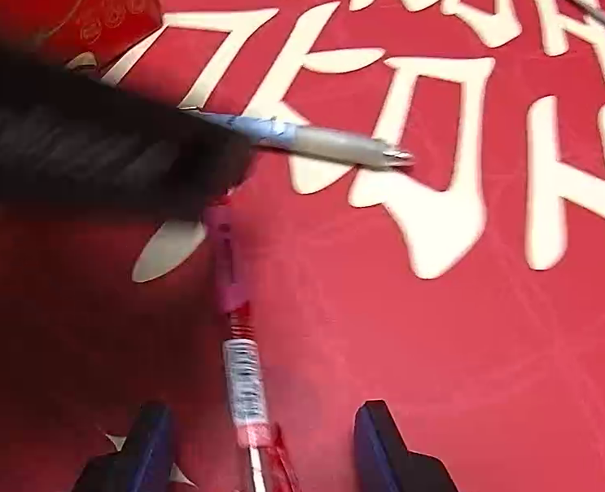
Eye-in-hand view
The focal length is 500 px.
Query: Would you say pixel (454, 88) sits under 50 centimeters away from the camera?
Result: Yes
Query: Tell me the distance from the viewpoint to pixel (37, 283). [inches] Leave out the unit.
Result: 6
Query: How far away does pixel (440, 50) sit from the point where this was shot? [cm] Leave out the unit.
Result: 23
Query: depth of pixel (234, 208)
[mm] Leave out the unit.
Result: 172
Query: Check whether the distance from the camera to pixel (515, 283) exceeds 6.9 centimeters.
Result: Yes
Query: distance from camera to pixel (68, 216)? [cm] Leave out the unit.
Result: 17
